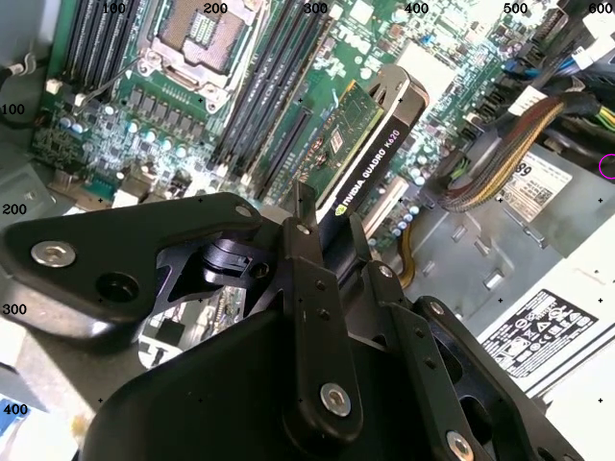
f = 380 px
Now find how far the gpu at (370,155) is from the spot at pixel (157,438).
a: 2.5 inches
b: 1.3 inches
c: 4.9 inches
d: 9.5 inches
c
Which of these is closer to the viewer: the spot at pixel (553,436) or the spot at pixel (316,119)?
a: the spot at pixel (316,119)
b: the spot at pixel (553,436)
b
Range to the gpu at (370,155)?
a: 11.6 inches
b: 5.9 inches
b
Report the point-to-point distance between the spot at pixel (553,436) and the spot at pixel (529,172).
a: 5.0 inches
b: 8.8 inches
b
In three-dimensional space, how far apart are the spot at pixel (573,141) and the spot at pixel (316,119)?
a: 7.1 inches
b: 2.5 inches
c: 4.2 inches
a
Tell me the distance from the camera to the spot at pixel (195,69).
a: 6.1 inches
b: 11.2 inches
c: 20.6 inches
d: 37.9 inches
b
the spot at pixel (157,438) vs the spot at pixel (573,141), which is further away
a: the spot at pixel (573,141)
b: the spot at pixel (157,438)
a
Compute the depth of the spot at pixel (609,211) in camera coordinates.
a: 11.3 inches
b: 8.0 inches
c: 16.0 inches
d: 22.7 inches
b
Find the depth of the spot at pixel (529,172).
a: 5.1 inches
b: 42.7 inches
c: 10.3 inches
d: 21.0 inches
c
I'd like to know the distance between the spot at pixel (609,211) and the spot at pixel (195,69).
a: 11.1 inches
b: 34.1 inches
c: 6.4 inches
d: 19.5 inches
a
